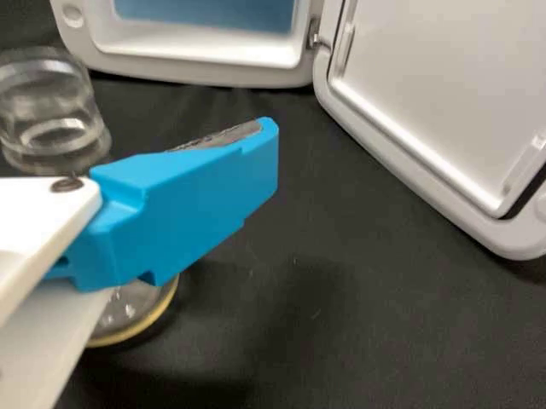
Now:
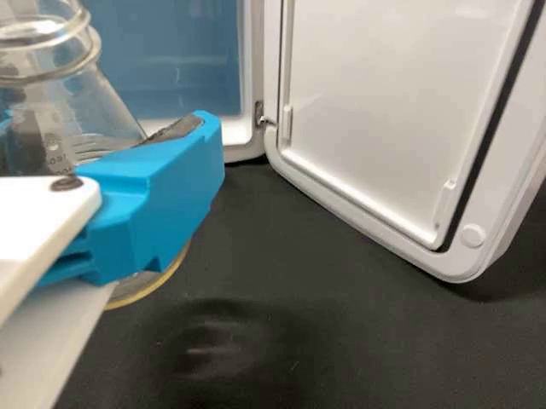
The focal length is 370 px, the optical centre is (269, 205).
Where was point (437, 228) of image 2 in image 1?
[505, 193]
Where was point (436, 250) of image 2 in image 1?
[498, 218]
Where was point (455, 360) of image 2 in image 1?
[495, 341]
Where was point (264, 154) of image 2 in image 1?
[310, 83]
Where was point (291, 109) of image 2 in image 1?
[353, 30]
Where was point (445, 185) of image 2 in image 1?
[532, 143]
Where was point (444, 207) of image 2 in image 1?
[524, 170]
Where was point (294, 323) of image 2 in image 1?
[321, 273]
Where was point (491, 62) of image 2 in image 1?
out of view
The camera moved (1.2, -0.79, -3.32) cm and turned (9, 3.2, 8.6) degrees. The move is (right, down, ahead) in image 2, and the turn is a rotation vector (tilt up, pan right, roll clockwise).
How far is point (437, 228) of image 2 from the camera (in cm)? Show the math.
Same point in image 1: (505, 193)
Lens distortion: small
With the camera's turn undone = (505, 193) rotated by (-9, -3.2, -8.6) degrees = (477, 218)
Disparity in x = 477 - 437 = 40 px
Pixels from centre = 477 - 269 = 208 px
Depth = (focal length · move right - pixels from centre · move ahead) / disparity = (370 · 1.2 - 208 · (-3.32)) / 40 = (444 - (-690.56)) / 40 = 1134.56 / 40 = 28.4 cm
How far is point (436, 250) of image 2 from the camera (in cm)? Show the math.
Same point in image 1: (498, 218)
Lens distortion: small
With the camera's turn undone = (498, 218) rotated by (-9, -3.2, -8.6) degrees = (476, 243)
Disparity in x = 476 - 436 = 40 px
Pixels from centre = 476 - 269 = 207 px
Depth = (focal length · move right - pixels from centre · move ahead) / disparity = (370 · 1.2 - 207 · (-3.32)) / 40 = (444 - (-687.24)) / 40 = 1131.24 / 40 = 28.3 cm
